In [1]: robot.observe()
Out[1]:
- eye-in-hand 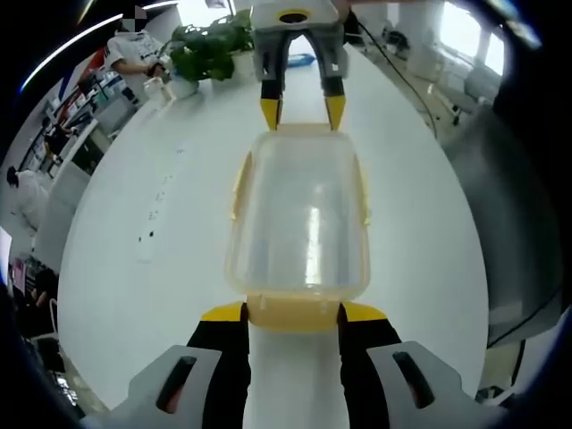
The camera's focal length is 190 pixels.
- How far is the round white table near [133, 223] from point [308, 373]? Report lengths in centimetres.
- 40.0 centimetres
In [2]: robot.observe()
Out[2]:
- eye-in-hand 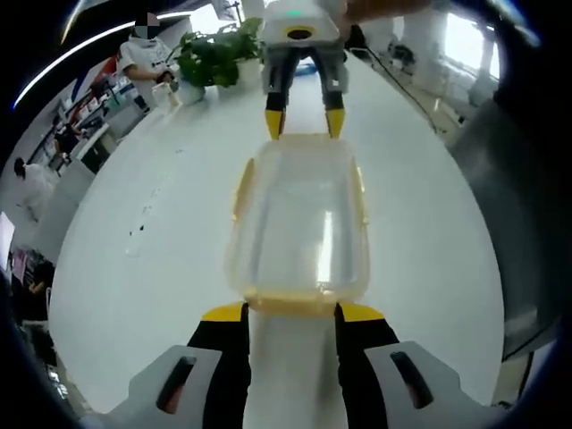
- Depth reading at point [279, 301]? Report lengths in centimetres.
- 10.9 centimetres
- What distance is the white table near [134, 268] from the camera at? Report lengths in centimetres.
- 21.4 centimetres
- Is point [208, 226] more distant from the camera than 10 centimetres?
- Yep
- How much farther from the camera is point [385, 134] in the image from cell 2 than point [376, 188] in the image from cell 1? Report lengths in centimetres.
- 4.6 centimetres
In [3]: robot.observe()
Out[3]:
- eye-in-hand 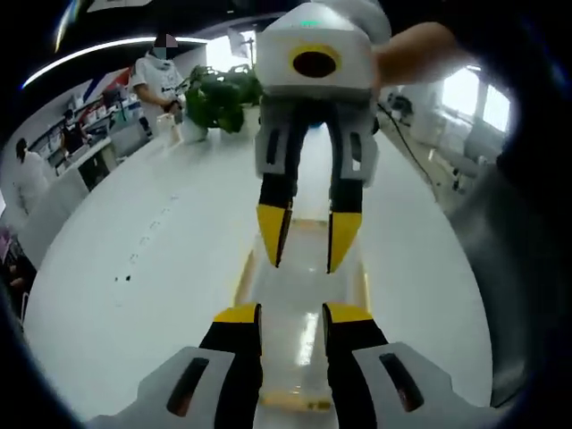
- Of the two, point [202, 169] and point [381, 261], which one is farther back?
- Point [202, 169]
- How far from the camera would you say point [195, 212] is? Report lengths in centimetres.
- 33.1 centimetres
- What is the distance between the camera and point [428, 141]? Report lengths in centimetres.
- 274.5 centimetres
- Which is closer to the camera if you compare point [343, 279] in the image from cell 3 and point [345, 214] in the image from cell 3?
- Point [345, 214] in the image from cell 3
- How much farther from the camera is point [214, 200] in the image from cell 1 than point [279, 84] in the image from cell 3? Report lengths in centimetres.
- 18.9 centimetres
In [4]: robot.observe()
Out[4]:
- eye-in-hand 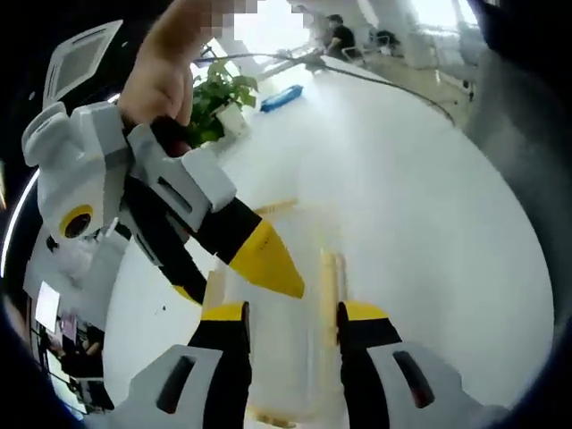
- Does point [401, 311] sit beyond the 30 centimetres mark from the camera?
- Nope
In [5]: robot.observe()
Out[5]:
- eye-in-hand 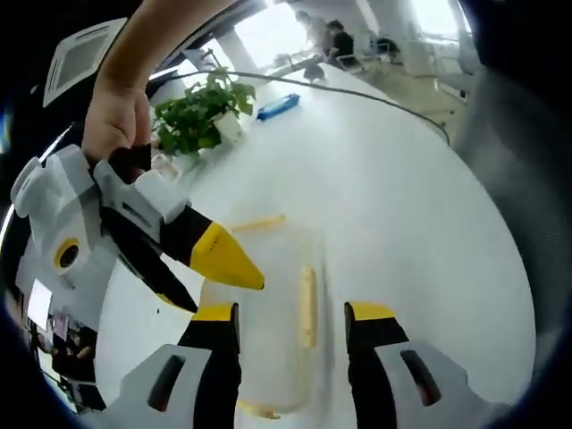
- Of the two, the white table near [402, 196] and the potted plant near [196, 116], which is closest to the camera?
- The white table
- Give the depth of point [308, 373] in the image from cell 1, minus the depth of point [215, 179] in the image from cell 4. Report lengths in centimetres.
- 7.4 centimetres
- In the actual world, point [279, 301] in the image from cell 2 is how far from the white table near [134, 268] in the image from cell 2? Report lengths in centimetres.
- 26.6 centimetres
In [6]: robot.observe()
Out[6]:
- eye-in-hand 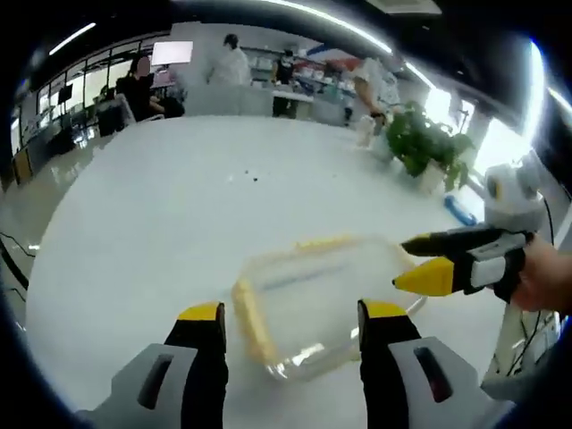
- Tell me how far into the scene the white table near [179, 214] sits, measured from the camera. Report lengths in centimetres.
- 25.4 centimetres
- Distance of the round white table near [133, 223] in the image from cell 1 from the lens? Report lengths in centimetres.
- 28.8 centimetres
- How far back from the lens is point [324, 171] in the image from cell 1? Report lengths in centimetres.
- 24.8 centimetres
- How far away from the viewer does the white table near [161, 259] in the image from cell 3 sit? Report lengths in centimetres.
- 24.6 centimetres
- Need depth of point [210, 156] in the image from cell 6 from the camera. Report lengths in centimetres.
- 41.7 centimetres
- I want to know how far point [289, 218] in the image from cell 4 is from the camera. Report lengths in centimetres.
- 25.9 centimetres
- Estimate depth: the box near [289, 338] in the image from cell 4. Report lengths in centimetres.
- 16.1 centimetres
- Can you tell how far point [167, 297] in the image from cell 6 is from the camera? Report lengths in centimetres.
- 15.9 centimetres
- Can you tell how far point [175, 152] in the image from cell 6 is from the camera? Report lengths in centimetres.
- 40.6 centimetres
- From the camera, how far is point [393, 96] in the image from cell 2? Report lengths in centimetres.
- 43.1 centimetres
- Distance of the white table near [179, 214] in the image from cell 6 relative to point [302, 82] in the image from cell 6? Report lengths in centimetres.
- 510.1 centimetres
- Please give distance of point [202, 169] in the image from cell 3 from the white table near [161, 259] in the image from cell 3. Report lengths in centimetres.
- 28.8 centimetres
